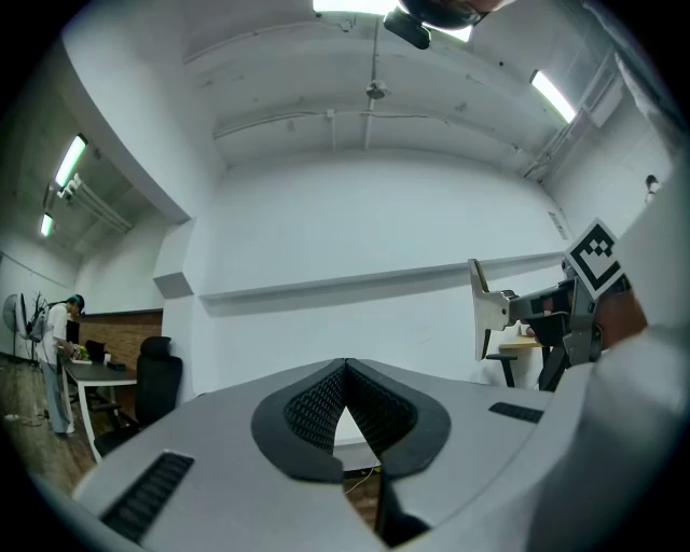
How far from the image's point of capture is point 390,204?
4.376 ft

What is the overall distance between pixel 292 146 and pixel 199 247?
59.94 inches

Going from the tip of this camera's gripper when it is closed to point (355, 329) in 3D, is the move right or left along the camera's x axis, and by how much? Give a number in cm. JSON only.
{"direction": "right", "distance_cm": 7.3}

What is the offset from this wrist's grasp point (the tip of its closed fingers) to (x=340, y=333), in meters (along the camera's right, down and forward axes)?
(-0.035, 0.355, 1.014)

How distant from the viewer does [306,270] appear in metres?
1.114

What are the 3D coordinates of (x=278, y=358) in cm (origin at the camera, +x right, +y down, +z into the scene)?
(-47.0, 59.0, 105.3)

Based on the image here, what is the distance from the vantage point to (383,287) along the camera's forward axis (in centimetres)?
124.8

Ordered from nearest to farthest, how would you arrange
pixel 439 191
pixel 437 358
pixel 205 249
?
pixel 437 358 → pixel 205 249 → pixel 439 191

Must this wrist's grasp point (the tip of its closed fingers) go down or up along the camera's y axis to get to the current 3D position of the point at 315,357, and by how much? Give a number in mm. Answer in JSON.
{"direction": "down", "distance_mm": 514}

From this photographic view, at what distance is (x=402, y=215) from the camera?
129.1 cm

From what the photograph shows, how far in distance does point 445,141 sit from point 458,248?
1.621 metres

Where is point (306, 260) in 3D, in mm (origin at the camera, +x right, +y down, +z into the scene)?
(-266, -117, 1141)

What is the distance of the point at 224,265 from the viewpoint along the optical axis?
3.701ft

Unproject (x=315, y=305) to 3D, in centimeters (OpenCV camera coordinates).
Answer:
(-21.4, 21.7, 119.5)

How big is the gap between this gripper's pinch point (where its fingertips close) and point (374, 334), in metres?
1.097

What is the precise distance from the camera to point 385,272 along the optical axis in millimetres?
1127

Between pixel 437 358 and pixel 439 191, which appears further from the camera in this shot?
pixel 439 191

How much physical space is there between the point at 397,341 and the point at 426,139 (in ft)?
7.691

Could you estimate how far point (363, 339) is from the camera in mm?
1110

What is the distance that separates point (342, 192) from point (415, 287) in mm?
1050

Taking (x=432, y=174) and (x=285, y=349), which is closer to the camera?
(x=285, y=349)

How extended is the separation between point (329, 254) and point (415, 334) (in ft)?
2.859

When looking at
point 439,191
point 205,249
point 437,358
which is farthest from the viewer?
point 439,191

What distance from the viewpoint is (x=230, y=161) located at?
60.97 inches

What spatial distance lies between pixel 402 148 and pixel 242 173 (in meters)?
2.012

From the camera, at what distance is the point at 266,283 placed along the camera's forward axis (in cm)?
108.0

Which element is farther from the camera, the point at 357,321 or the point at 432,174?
the point at 432,174
